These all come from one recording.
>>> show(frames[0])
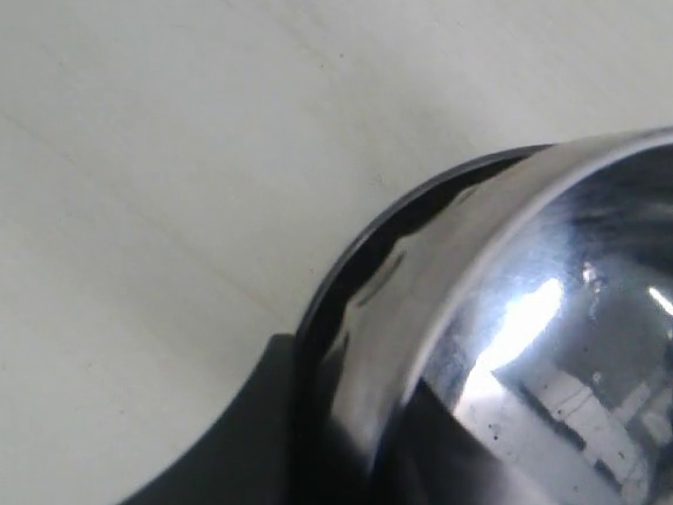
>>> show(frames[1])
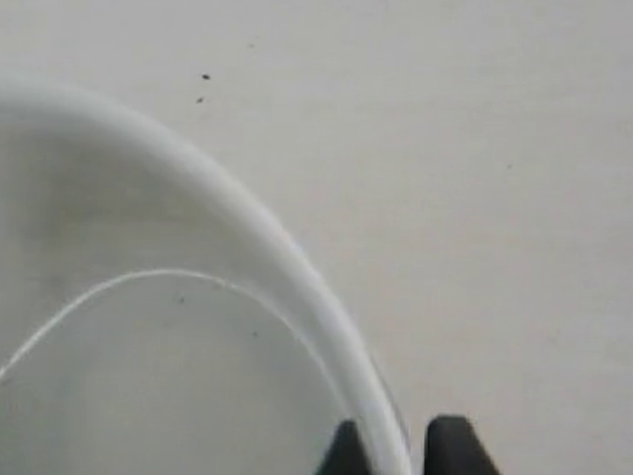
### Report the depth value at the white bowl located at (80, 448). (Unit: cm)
Somewhere near 16.5 cm.

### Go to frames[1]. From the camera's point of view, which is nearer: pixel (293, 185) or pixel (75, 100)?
Pixel (293, 185) is the nearer one.

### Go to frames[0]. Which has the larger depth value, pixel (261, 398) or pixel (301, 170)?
Looks like pixel (301, 170).

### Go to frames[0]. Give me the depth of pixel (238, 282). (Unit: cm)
Approximately 19.4 cm.

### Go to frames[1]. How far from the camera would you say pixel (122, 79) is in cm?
22.6 cm, roughly.

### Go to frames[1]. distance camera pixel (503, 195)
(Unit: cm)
It's roughly 17.2 cm from the lens.

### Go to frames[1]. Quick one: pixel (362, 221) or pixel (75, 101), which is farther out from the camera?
Pixel (75, 101) is deeper.

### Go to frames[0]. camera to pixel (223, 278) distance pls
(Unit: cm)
Roughly 19.4 cm from the viewpoint.

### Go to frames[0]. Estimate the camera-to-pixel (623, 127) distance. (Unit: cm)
About 20.5 cm.

